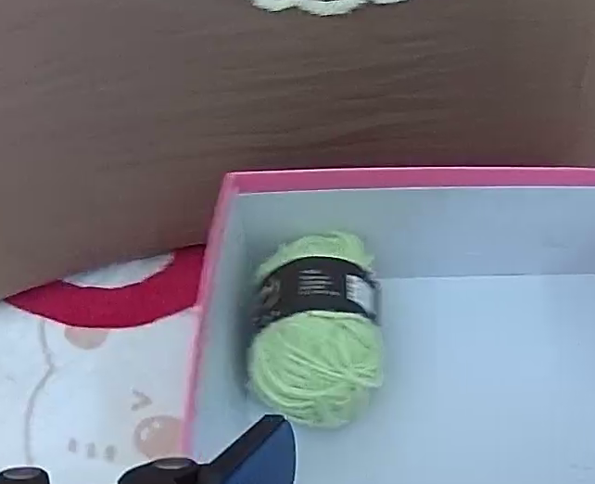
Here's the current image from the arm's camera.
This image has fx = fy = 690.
The estimated depth of the bear-print bedspread at x=2, y=401 from the camera is 452 millimeters.
The pink box at x=482, y=362 has a depth from the camera of 427 millimeters.
The spot at pixel x=317, y=314 lies at roughly 380 millimeters from the camera.
Along the camera's viewing axis, the spot at pixel x=195, y=108 is 428 millimeters out.
From the lens, the spot at pixel x=69, y=197 is about 452 millimeters away.
The distance from the camera to the spot at pixel x=497, y=298 is 455 millimeters.
The distance from the camera to the spot at pixel x=476, y=134 is 442 millimeters.
Between the bear-print bedspread at x=2, y=401 and the pink box at x=482, y=362, the distance is 334 millimeters.
